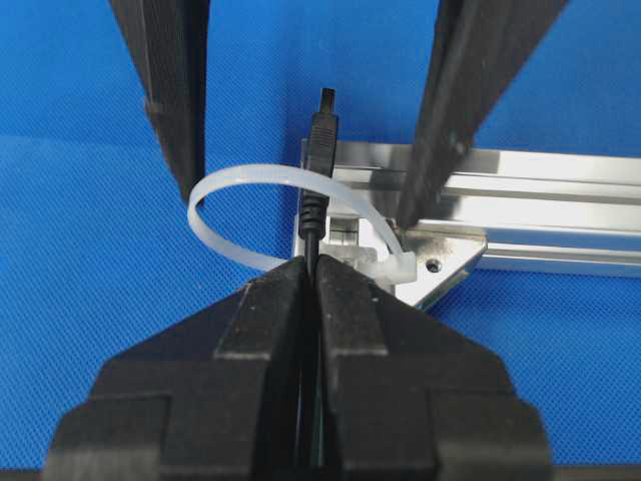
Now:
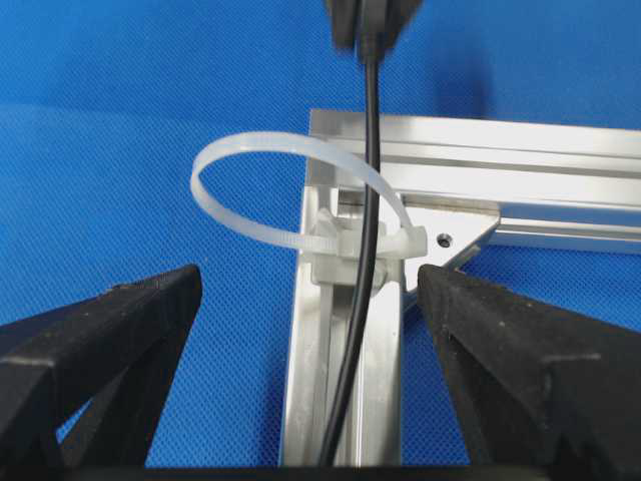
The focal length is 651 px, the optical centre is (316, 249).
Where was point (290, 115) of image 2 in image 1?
[281, 145]
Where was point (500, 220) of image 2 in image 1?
[487, 246]
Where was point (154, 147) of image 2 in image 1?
[148, 177]
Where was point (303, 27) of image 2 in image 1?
[293, 59]
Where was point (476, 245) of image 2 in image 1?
[464, 269]
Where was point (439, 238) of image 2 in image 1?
[428, 264]
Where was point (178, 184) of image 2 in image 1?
[172, 214]
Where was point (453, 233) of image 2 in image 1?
[442, 259]
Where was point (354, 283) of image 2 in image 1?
hidden
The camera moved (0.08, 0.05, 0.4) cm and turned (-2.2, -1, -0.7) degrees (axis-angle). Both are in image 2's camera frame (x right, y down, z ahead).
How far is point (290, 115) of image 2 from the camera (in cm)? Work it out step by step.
Match in image 1: (281, 145)
Lens distortion: small
With the camera's turn undone = (281, 145) rotated by (2.2, 1, 0.7) degrees = (294, 119)
Disparity in x = 294 - 290 = 4 px, too small to triangulate
Estimated depth ≈ 22.4 cm
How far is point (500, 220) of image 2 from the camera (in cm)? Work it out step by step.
Match in image 1: (487, 246)
Lens distortion: small
With the camera's turn undone = (487, 246) rotated by (2.2, 1, 0.7) degrees = (500, 223)
Disparity in y = 223 - 220 = 3 px, too small to triangulate
Estimated depth ≈ 18.3 cm
